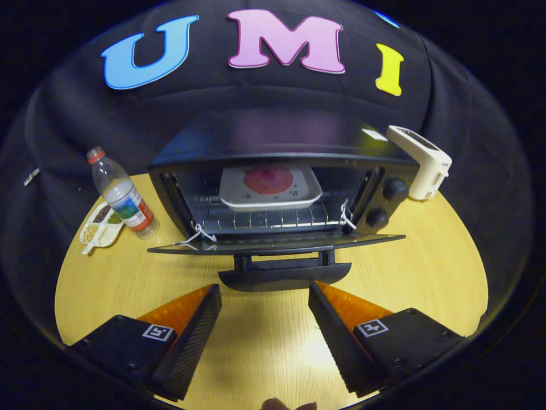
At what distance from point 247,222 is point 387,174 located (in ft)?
0.722

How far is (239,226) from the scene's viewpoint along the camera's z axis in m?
0.287

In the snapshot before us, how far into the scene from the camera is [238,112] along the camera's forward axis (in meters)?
0.303

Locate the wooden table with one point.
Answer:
(425,274)

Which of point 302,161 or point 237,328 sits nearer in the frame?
point 302,161

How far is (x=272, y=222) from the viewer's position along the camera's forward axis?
11.58 inches

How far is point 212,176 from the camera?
0.345 m

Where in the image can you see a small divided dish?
(100, 228)

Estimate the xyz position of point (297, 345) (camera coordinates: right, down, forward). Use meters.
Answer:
(0.036, 0.216, 0.179)

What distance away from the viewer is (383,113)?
0.538 meters

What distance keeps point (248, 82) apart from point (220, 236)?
47.5cm

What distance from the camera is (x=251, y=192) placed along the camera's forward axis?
31.6 centimetres

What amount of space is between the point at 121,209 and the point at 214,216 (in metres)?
0.166

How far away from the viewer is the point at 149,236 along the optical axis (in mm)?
308

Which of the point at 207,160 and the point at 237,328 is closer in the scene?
the point at 207,160

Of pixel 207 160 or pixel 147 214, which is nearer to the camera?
pixel 207 160

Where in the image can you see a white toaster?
(422,162)

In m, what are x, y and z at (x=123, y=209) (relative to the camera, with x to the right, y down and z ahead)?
(-0.248, 0.006, 0.236)

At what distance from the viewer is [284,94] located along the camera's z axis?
460mm

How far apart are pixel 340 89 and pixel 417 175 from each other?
0.381 meters

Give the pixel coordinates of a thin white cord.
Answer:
(198, 232)

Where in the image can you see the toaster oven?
(282, 170)

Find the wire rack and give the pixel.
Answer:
(265, 217)
